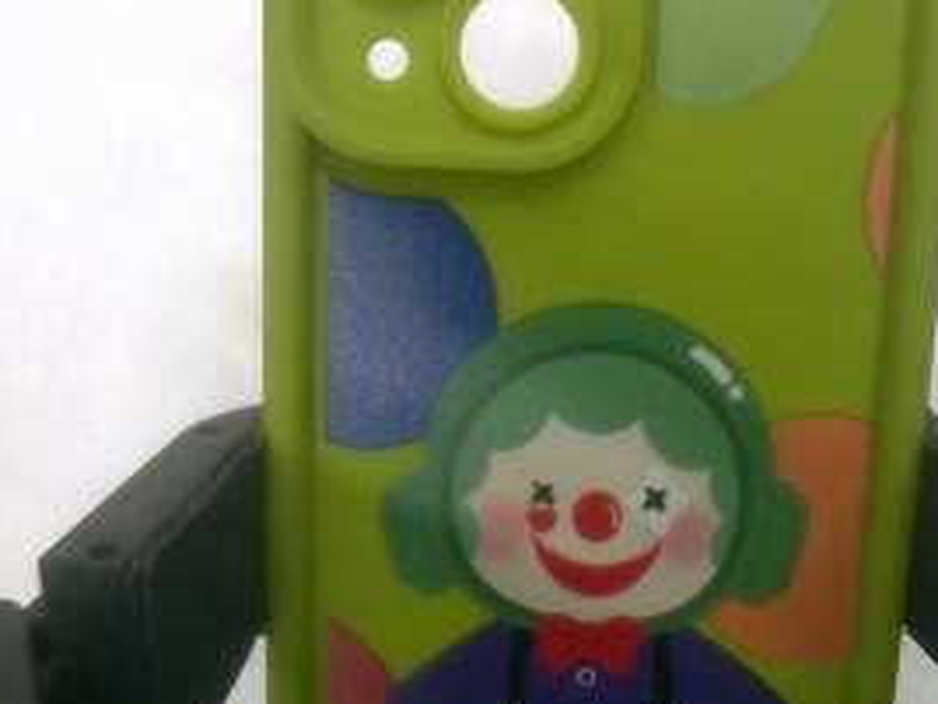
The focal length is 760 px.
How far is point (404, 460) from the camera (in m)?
0.08
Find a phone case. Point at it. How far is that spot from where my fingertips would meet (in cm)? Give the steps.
Where the fingertips would meet: pixel (570, 436), depth: about 11.2 cm
Phone case: pixel (607, 194), depth: about 7.4 cm
Ahead = object depth - fingertip depth = 7.4 - 11.2 = -3.8 cm
Right of the fingertips: about 0.1 cm
Down from the fingertips: about -2.6 cm
Distance = sqrt(ahead^2 + right^2 + down^2) = sqrt((-3.8)^2 + 0.1^2 + (-2.6)^2) = 4.6 cm
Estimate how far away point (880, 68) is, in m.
0.07
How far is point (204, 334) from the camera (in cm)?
17.8
